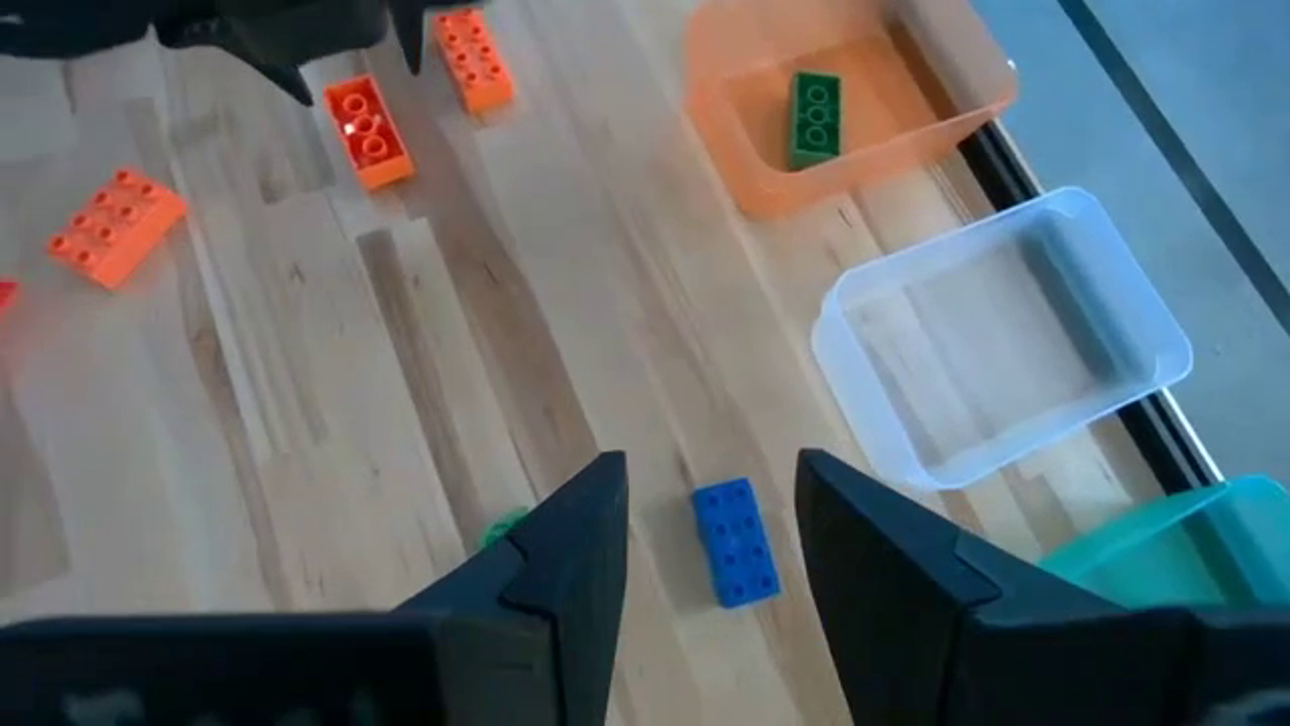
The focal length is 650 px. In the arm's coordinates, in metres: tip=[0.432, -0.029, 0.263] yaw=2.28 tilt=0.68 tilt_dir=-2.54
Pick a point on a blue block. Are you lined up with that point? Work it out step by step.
Blue block: pixel (740, 565)
Where the gripper would land if lowered straight down: (637, 548)
Offset right in the picture ≈ 0.055 m
Offset up in the picture ≈ -0.010 m
Picture right, in the arm's axes = (cos(yaw), sin(yaw)) = (cos(2.28), sin(2.28)) = (-0.651, 0.759)
Picture up, in the arm's axes = (-sin(yaw), cos(yaw)) = (-0.759, -0.651)
Move = offset right · picture right + offset up · picture up = 0.055 · (-0.651, 0.759) + (-0.010) · (-0.759, -0.651) = (-0.028, 0.048) m
New position = tip + move = (0.432, -0.029) + (-0.028, 0.048) = (0.404, 0.019) m
Distance to move = √((-0.028)² + 0.048²) = 0.056 m
Lined up (within 0.02 m)? 0.056 ≥ 0.02, so no
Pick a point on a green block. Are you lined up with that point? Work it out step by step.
Green block: pixel (817, 87)
Where the gripper would land if lowered straight down: (637, 548)
Offset right in the picture ≈ 0.117 m
Offset up in the picture ≈ 0.298 m
Picture right, in the arm's axes = (cos(yaw), sin(yaw)) = (cos(2.28), sin(2.28)) = (-0.651, 0.759)
Picture up, in the arm's axes = (-sin(yaw), cos(yaw)) = (-0.759, -0.651)
Move = offset right · picture right + offset up · picture up = 0.117 · (-0.651, 0.759) + 0.298 · (-0.759, -0.651) = (-0.302, -0.105) m
New position = tip + move = (0.432, -0.029) + (-0.302, -0.105) = (0.130, -0.134) m
Distance to move = √((-0.302)² + (-0.105)²) = 0.320 m
Lined up (within 0.02 m)? 0.320 ≥ 0.02, so no
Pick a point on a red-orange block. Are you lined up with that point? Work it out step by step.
Red-orange block: pixel (127, 218)
Where the gripper would land if lowered straight down: (637, 548)
Offset right in the picture ≈ -0.285 m
Offset up in the picture ≈ 0.171 m
Picture right, in the arm's axes = (cos(yaw), sin(yaw)) = (cos(2.28), sin(2.28)) = (-0.651, 0.759)
Picture up, in the arm's axes = (-sin(yaw), cos(yaw)) = (-0.759, -0.651)
Move = offset right · picture right + offset up · picture up = -0.285 · (-0.651, 0.759) + 0.171 · (-0.759, -0.651) = (0.056, -0.328) m
New position = tip + move = (0.432, -0.029) + (0.056, -0.328) = (0.488, -0.357) m
Distance to move = √(0.056² + (-0.328)²) = 0.333 m
Lined up (within 0.02 m)? 0.333 ≥ 0.02, so no
